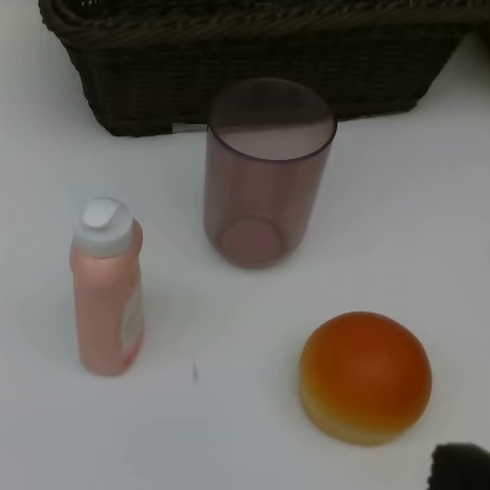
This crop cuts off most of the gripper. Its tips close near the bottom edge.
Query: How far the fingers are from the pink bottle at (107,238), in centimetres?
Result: 21.5 centimetres.
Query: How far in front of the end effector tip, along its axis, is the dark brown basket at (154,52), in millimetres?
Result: 382 millimetres.
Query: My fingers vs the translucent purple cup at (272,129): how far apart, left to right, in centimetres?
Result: Right 6.1 centimetres.
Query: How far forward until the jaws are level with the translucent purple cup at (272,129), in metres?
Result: 0.315 metres.
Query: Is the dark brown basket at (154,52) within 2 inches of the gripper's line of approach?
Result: Yes.
